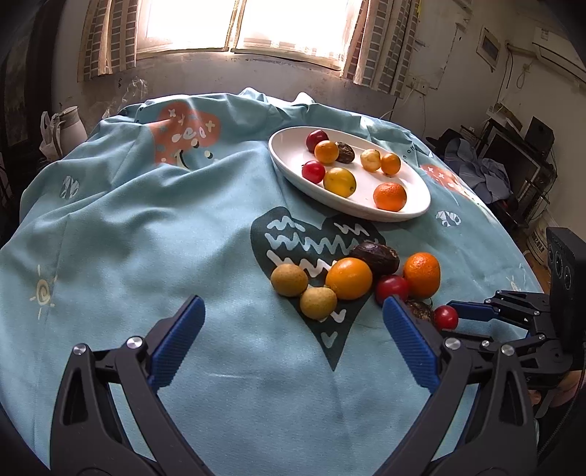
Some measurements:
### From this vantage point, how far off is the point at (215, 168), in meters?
0.257 meters.

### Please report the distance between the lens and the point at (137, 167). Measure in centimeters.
21.8 centimeters.

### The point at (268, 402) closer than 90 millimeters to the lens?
No.

